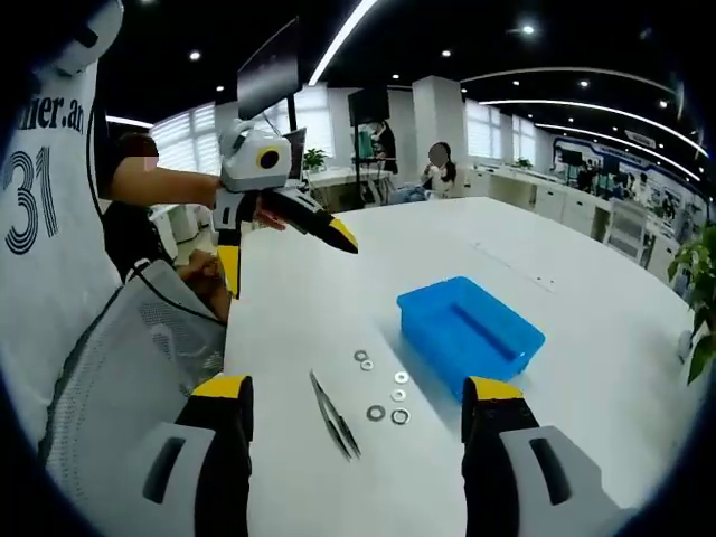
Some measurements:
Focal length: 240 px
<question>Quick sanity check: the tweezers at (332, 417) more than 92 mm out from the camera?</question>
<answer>Yes</answer>
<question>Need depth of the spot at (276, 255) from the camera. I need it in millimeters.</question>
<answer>About 586 mm</answer>
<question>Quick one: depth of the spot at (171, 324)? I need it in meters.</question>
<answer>About 0.244 m</answer>
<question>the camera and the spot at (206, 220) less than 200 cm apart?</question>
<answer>No</answer>
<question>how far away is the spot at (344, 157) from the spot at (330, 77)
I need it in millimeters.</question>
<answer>About 1689 mm</answer>
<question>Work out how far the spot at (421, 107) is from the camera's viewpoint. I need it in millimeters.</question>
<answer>About 3553 mm</answer>
